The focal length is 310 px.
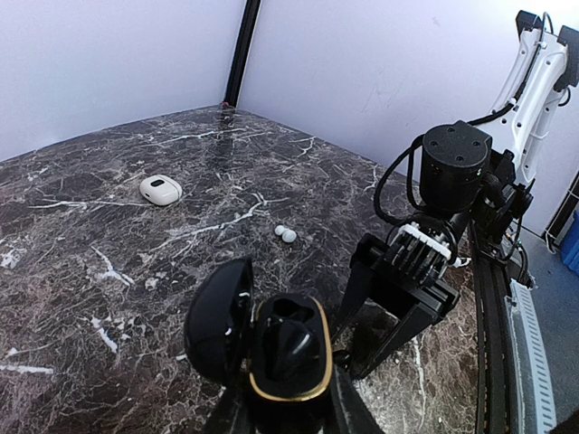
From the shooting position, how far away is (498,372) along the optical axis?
257 mm

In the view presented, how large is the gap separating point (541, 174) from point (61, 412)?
973 millimetres

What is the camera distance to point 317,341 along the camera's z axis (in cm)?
8.0

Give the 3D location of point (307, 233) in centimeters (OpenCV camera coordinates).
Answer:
(3.2, 2.0, 39.9)

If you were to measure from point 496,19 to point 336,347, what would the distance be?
79.9cm

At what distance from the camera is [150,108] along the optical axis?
651 millimetres

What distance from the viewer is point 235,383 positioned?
0.258 ft

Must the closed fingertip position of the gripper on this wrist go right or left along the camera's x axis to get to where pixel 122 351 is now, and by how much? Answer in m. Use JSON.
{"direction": "left", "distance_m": 0.125}

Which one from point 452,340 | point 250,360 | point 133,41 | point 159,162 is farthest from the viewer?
point 133,41

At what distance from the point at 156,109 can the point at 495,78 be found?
0.829 m

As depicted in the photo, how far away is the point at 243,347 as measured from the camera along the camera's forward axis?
0.081m

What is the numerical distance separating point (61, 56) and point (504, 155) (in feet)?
2.186

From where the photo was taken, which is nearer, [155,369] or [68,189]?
[155,369]

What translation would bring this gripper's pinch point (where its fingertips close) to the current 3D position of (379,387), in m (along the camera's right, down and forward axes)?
(0.081, 0.090, 0.137)

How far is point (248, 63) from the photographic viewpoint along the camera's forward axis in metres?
0.866

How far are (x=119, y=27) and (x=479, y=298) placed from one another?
0.767 meters

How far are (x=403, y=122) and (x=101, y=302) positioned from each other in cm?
75.7

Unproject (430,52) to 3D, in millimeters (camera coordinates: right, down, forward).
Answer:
(365, -408, 631)

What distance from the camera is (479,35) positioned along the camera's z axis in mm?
555

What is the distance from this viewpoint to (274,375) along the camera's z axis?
69 millimetres

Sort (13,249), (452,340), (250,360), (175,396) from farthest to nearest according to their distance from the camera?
(452,340), (13,249), (175,396), (250,360)

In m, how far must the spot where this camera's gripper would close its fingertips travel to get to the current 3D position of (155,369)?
0.155

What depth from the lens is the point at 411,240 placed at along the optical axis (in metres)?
0.174

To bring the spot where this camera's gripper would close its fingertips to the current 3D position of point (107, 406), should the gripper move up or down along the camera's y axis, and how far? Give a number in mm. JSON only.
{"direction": "down", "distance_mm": 75}

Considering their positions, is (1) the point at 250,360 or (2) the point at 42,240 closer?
(1) the point at 250,360

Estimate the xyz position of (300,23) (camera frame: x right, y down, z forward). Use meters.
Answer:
(0.052, -0.543, 0.745)

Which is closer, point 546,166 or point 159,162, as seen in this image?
point 159,162
